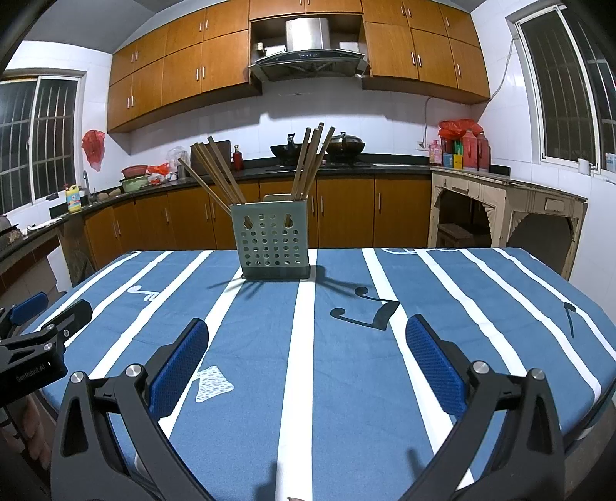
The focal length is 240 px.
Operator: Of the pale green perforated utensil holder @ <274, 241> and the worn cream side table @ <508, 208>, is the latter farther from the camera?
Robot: yes
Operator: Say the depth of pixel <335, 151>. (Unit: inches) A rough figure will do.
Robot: 64
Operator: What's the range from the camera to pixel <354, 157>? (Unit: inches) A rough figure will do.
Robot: 65
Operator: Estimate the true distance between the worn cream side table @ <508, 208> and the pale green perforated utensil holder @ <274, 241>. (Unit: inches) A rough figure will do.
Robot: 35
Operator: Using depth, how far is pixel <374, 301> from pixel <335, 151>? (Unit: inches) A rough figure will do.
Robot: 60
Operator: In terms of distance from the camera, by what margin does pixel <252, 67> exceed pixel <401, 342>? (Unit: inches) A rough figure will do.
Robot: 43
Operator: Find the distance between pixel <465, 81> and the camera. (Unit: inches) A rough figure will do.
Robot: 50
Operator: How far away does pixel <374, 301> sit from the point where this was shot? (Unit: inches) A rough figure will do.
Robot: 14
